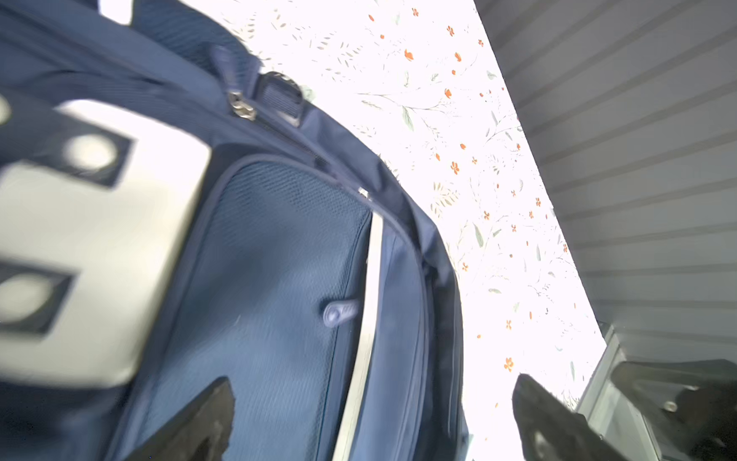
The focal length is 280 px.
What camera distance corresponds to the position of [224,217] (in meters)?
0.150

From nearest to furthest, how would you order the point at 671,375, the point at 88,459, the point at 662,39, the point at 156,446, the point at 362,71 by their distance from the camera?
the point at 156,446 < the point at 88,459 < the point at 671,375 < the point at 362,71 < the point at 662,39

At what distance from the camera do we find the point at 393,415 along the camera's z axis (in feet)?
0.629

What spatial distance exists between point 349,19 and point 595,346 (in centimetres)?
61.0

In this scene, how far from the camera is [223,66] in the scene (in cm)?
17.5

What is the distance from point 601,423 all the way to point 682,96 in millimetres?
474

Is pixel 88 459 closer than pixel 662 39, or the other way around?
pixel 88 459

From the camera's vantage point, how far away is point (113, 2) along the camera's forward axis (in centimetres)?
15.7

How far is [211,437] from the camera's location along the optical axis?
8.3cm

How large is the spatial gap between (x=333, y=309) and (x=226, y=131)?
11.9 centimetres

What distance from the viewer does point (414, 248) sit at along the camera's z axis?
0.219 m

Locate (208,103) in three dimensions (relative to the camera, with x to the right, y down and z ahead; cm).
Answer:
(-9.6, -7.1, 17.0)

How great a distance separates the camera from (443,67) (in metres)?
0.406

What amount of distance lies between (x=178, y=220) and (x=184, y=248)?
14 millimetres

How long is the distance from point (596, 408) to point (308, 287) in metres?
0.554

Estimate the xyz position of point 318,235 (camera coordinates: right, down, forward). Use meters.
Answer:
(-0.032, 0.003, 0.181)

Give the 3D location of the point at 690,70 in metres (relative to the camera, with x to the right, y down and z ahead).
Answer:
(0.428, -0.199, 0.370)

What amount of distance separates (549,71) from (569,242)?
30.2 cm

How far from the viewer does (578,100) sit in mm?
474

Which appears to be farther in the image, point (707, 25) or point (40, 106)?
point (707, 25)

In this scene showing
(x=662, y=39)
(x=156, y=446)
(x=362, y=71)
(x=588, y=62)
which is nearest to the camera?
(x=156, y=446)

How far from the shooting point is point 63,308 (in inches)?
4.63
